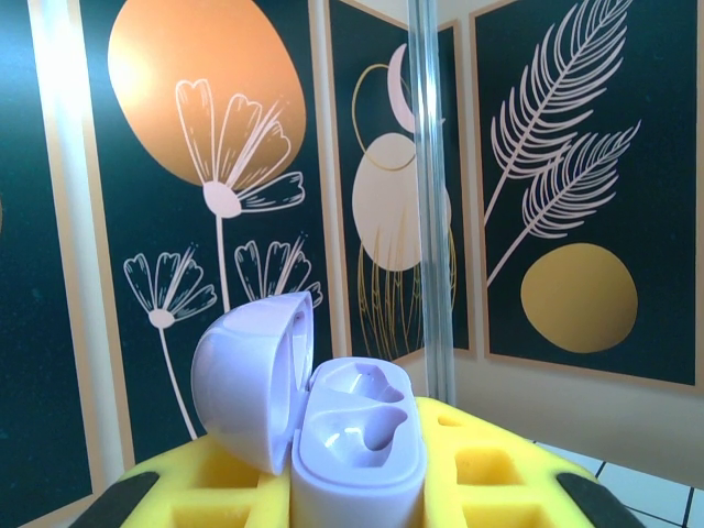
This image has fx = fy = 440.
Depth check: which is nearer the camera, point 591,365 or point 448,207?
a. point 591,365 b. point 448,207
a
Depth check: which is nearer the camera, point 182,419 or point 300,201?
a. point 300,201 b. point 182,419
b
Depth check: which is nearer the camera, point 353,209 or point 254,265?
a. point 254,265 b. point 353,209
a
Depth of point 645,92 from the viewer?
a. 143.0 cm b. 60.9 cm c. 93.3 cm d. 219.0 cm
b
